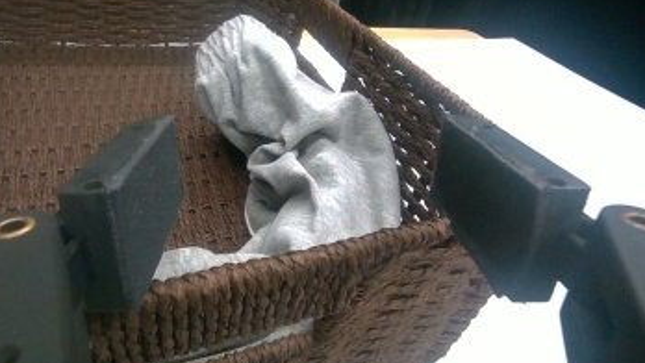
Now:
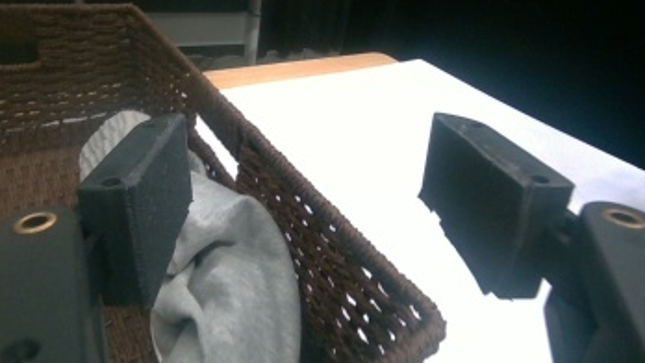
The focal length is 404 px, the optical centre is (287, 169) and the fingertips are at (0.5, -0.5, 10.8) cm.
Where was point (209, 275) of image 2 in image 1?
[314, 158]
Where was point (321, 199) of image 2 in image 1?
[440, 86]
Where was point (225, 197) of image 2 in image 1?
[334, 93]
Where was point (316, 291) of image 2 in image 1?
[422, 178]
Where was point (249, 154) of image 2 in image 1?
[361, 57]
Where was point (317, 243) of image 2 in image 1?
[428, 134]
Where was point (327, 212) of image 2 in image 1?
[447, 96]
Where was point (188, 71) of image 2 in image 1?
out of view
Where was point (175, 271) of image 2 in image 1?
[283, 150]
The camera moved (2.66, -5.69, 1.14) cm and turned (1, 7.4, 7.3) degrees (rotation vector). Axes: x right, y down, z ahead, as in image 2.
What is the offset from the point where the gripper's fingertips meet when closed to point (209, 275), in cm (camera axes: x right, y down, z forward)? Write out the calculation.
In image 1: (314, 158)
Lens distortion: small
With the camera's turn undone = (314, 158) rotated by (-1, -7.4, -7.3) degrees = (261, 165)
Shift in y = 165 - 275 = -110 px
Pixels from centre = 165 - 169 = -4 px
Depth = (focal length · move down - pixels from centre · move ahead) / shift = (404 · (-5.69) - (-4) · 1.14) / (-110) = (-2298.76 - (-4.56)) / (-110) = -2294.2 / (-110) = 20.9 cm
Right of the camera = (x - centre x) · depth / focal length = (209 - 287) · 20.9 / 404 = -4.0 cm
Down from the camera = (y - centre y) · depth / focal length = (275 - 169) · 20.9 / 404 = 5.5 cm
Offset = (right, down, depth) - fingertips = (-4.0, 5.5, 20.9) - (0.5, -0.5, 10.8) = (-4.5, 6.0, 10.1) cm
Between the fingers? no
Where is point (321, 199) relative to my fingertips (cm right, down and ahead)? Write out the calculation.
In image 1: (440, 86)
Lens distortion: small
With the camera's turn undone = (440, 86) rotated by (-1, -7.4, -7.3) degrees = (372, 82)
Shift in y = 82 - 199 = -117 px
Pixels from centre = 82 - 169 = -87 px
Depth = (focal length · move down - pixels from centre · move ahead) / shift = (404 · (-5.69) - (-87) · 1.14) / (-117) = (-2298.76 - (-99.18)) / (-117) = -2199.58 / (-117) = 18.8 cm
Right of the camera = (x - centre x) · depth / focal length = (321 - 287) · 18.8 / 404 = 1.6 cm
Down from the camera = (y - centre y) · depth / focal length = (199 - 169) · 18.8 / 404 = 1.4 cm
Offset = (right, down, depth) - fingertips = (1.6, 1.4, 18.8) - (0.5, -0.5, 10.8) = (1.1, 1.9, 8.0) cm
Between the fingers? no
